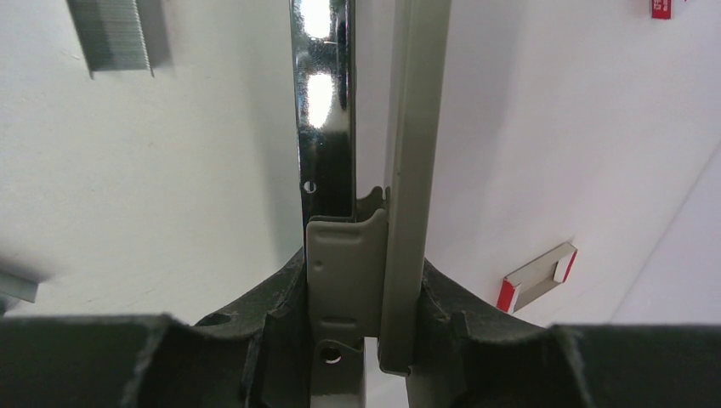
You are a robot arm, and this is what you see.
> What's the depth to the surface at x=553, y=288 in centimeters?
That's 32.5 centimetres.
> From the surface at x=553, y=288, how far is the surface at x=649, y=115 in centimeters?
Close to 16.0 centimetres.
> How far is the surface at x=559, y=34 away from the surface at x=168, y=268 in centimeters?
About 18.4 centimetres, straight-line.
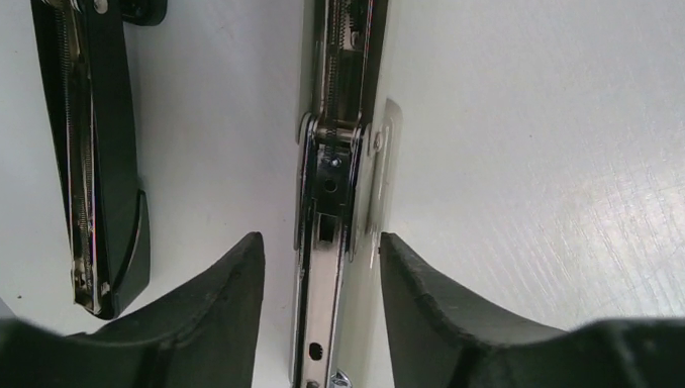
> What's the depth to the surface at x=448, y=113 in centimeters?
That's 14.2 centimetres.
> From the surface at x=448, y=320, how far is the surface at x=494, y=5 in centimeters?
Close to 9.4 centimetres.
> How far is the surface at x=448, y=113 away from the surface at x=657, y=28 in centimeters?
About 5.8 centimetres, straight-line.
